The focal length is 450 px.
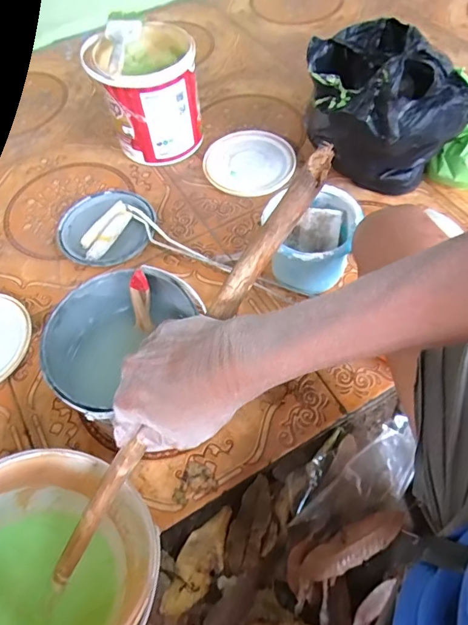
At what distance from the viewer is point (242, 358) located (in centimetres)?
25.9

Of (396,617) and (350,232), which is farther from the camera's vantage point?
(350,232)

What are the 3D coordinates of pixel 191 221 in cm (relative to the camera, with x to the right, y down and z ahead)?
(-7.9, -17.0, 83.5)

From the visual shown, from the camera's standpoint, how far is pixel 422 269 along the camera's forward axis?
0.25 metres

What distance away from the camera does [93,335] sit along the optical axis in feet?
1.97

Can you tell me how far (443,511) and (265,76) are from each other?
1006 mm

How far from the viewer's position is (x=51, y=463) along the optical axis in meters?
0.44

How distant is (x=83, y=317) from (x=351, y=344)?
413 millimetres

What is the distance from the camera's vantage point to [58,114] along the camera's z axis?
3.481 ft

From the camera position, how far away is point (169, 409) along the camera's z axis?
0.898ft

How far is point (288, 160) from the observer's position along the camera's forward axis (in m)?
0.88

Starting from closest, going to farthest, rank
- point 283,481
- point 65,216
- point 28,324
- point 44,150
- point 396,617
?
1. point 396,617
2. point 283,481
3. point 28,324
4. point 65,216
5. point 44,150

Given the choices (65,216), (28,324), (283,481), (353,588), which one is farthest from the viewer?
(65,216)

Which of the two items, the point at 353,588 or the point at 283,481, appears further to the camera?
the point at 283,481

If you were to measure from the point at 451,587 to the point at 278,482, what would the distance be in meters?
0.31

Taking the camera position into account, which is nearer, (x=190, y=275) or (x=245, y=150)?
(x=190, y=275)

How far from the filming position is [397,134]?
2.323 feet

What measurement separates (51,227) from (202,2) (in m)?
0.88

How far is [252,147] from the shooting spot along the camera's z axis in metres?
0.92

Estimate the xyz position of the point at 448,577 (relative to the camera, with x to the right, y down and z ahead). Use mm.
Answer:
(158, 194, 328)

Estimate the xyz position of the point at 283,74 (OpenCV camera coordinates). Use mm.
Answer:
(119, -571, 1075)

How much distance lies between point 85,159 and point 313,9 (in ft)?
2.57

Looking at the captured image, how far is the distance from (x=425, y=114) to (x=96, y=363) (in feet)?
2.01
